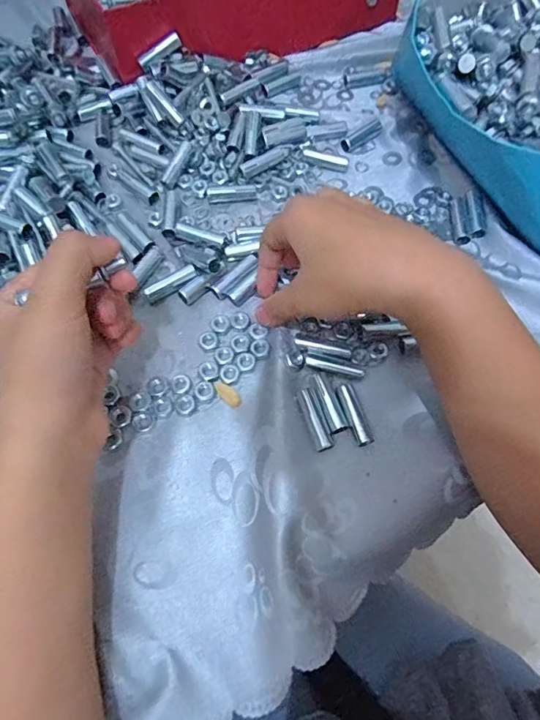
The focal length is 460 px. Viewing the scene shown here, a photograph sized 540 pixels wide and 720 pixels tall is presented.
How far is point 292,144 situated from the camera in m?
0.39

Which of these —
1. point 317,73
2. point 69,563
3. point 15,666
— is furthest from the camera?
point 317,73

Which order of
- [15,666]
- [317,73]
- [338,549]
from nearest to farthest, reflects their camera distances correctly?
[15,666] → [338,549] → [317,73]

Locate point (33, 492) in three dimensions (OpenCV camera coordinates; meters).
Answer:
(-0.100, 0.056, 0.193)

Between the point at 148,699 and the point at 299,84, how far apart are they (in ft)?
1.60

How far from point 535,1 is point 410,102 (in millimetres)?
113

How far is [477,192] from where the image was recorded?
14.22 inches

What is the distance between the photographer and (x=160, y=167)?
1.233ft

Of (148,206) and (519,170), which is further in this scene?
(148,206)

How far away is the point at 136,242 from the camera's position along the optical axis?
33.8 cm

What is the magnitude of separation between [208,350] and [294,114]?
233 mm

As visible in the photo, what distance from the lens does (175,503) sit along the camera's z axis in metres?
0.27

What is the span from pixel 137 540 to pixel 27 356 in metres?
0.12

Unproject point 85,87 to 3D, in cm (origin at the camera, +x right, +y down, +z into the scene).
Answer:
(-16.5, -24.5, 41.3)

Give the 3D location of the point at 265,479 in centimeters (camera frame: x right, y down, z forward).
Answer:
(-0.3, 6.9, 26.5)

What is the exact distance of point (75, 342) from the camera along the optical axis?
201mm

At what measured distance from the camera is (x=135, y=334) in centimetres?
25.8

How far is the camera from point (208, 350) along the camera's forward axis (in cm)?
30.7

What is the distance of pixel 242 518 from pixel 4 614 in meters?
0.12

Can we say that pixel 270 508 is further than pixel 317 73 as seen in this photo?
No

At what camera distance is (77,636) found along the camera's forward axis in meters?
0.21

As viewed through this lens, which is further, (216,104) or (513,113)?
(216,104)

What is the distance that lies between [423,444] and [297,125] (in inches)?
11.18
